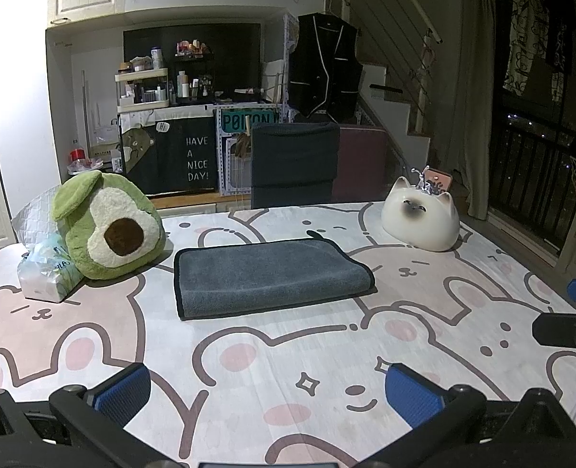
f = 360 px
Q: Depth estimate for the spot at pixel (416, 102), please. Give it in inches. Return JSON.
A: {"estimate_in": 95}
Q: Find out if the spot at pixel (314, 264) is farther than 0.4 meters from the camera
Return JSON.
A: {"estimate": true}
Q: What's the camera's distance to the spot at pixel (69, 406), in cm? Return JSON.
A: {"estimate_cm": 7}
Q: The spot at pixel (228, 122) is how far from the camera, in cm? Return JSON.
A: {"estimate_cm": 213}
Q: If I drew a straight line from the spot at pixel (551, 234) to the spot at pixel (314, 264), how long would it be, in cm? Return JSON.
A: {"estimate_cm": 275}
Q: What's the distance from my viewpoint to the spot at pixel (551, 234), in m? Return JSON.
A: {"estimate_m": 2.35}
